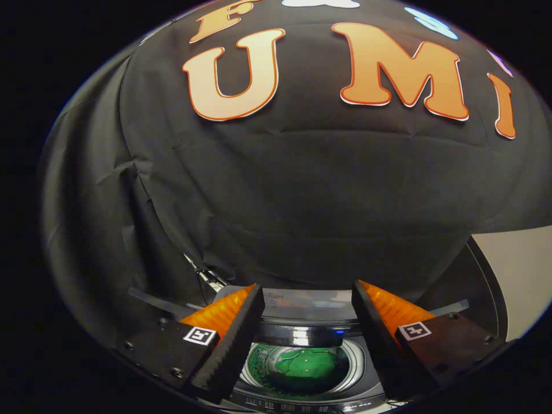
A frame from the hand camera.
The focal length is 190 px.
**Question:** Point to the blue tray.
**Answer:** I can't find the blue tray in this picture.

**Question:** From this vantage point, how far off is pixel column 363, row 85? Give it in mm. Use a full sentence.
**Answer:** In this image, the depth of pixel column 363, row 85 is roughly 310mm.

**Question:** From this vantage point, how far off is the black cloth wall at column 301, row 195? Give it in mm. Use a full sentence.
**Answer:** The black cloth wall at column 301, row 195 is at a depth of 554mm.

